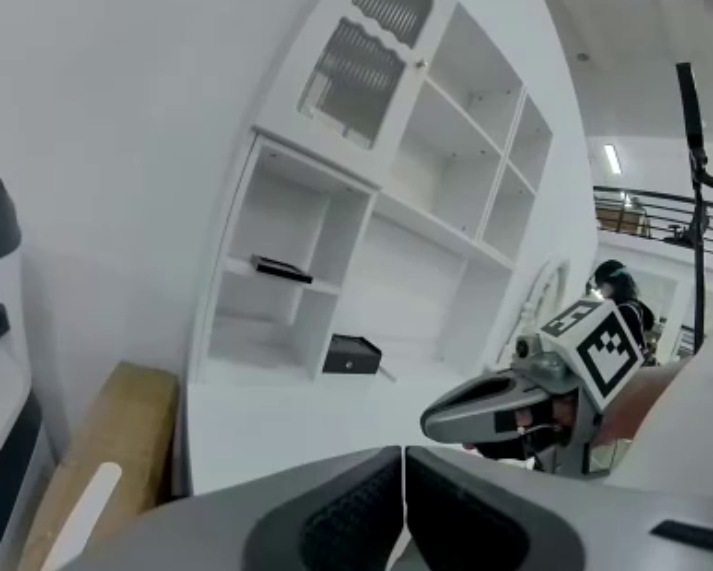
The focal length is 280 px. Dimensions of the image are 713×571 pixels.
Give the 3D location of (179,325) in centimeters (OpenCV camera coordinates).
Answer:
(-46.0, 9.4, 67.8)

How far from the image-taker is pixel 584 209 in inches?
72.96

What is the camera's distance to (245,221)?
2.380 feet

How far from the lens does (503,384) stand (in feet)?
0.682

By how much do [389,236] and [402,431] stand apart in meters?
0.639

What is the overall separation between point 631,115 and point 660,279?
2.934 meters

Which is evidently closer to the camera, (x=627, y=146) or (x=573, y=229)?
(x=573, y=229)

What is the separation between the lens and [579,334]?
0.519 ft

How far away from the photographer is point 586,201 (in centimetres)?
186.3

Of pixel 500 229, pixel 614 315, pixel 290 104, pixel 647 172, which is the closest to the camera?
pixel 614 315

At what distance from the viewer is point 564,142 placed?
4.694ft

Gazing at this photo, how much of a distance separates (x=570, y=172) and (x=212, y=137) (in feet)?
6.899

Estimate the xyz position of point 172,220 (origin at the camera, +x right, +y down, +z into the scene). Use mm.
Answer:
(-451, -163, 637)

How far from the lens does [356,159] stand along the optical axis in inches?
22.20

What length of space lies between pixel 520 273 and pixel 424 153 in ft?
3.228

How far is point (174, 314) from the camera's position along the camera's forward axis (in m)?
0.671

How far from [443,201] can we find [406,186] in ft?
0.495

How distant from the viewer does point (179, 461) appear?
65.1 cm

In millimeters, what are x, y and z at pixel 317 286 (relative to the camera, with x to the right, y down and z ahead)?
(-85, 2, 614)

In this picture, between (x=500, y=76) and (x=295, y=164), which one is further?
(x=500, y=76)

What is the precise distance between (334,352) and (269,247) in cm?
34.1

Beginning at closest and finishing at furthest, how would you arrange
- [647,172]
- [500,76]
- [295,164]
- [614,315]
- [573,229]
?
[614,315] < [295,164] < [500,76] < [573,229] < [647,172]

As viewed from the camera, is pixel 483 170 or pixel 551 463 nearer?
pixel 551 463
